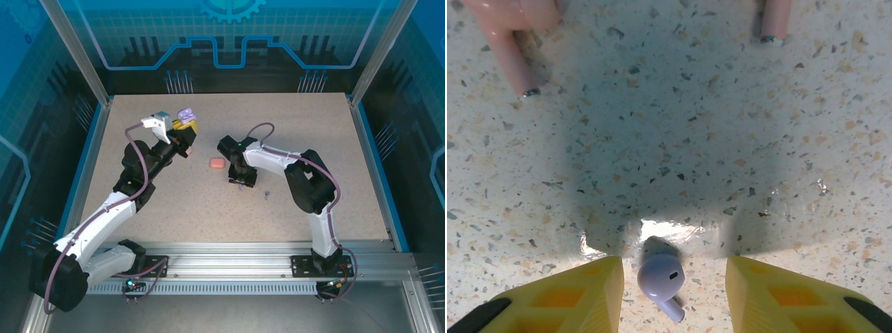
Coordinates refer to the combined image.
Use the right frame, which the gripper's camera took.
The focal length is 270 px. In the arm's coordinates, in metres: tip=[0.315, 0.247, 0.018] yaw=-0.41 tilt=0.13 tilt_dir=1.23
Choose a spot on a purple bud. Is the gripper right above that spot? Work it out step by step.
Purple bud: at (661, 275)
Where the gripper would land: (674, 269)
Error right in the picture ≈ -0.004 m
Error up in the picture ≈ -0.001 m
Picture right, in the arm's axes = (cos(yaw), sin(yaw)) = (cos(-0.41), sin(-0.41)) = (0.917, -0.399)
Picture up, in the arm's axes = (-sin(yaw), cos(yaw)) = (0.399, 0.917)
Move = error right × picture right + error up × picture up = -0.004 × (0.917, -0.399) + (-0.001) × (0.399, 0.917) = (-0.004, 0.001) m
Goal = tip + move = (0.315, 0.247) + (-0.004, 0.001) = (0.311, 0.248) m
Length of the move = √((-0.004)² + 0.001²) = 0.004 m
Lined up (within 0.02 m)? 0.004 < 0.02, so yes
